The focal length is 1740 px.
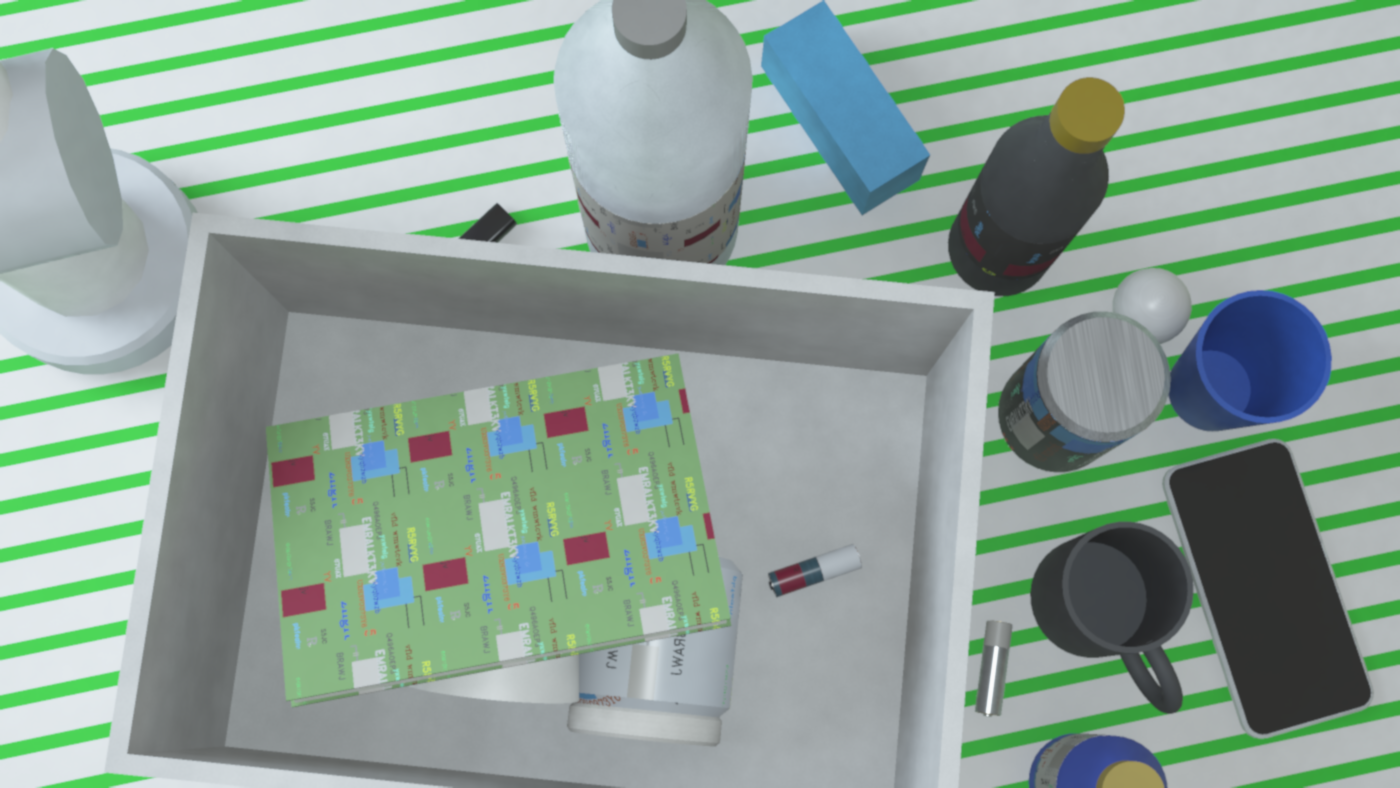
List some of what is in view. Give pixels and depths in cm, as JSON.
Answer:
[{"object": "ball", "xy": [1155, 302], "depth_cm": 95.0}, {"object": "bottle", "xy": [656, 127], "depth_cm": 74.2}]

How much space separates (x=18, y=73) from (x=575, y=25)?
0.832 ft

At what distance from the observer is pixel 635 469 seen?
833 mm

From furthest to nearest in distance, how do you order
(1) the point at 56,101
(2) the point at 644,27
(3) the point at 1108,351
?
(3) the point at 1108,351
(1) the point at 56,101
(2) the point at 644,27

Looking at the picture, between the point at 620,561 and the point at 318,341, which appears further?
the point at 318,341

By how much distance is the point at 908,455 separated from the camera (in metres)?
0.97

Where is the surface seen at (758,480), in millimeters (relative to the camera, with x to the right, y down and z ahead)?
(33, 48, 971)

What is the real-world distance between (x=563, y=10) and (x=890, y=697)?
43.8 cm

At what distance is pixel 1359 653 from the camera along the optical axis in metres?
0.95

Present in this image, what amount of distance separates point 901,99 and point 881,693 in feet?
1.12

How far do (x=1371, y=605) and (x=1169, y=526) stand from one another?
118 millimetres

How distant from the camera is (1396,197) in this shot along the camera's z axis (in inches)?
39.60

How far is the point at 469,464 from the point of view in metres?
0.84

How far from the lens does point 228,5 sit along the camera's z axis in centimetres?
102.3

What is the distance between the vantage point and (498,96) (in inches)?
39.91

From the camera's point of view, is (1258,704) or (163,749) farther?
(1258,704)

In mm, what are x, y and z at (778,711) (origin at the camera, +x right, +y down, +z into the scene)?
(43, 173, 949)

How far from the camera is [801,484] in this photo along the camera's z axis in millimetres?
971
